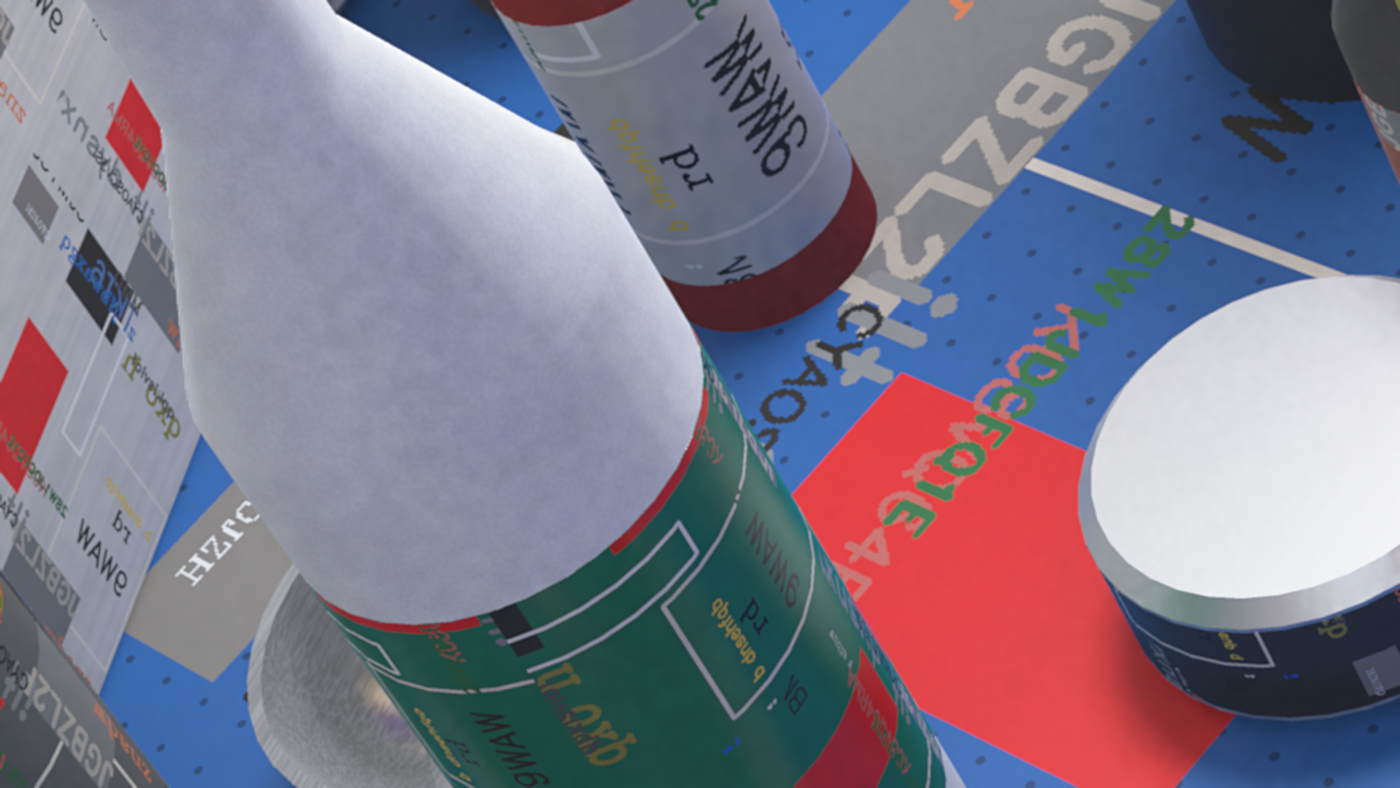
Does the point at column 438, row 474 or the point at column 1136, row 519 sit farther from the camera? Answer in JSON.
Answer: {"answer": "point at column 1136, row 519"}
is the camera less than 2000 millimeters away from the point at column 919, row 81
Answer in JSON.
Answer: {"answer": true}
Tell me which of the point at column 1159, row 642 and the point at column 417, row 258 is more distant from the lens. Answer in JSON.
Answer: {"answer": "point at column 1159, row 642"}
